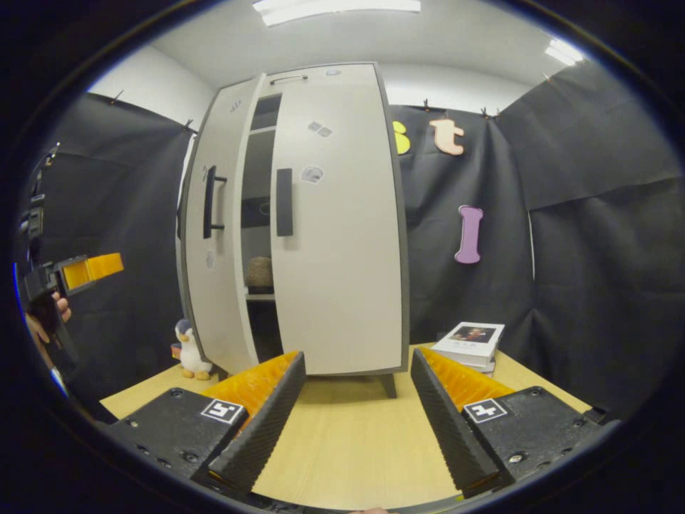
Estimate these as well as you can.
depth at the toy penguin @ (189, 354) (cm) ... 52
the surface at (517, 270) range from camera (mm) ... 862
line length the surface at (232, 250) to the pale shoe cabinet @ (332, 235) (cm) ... 18
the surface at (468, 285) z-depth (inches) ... 36
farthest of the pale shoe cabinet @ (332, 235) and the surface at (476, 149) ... surface at (476, 149)
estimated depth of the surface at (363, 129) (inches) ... 17
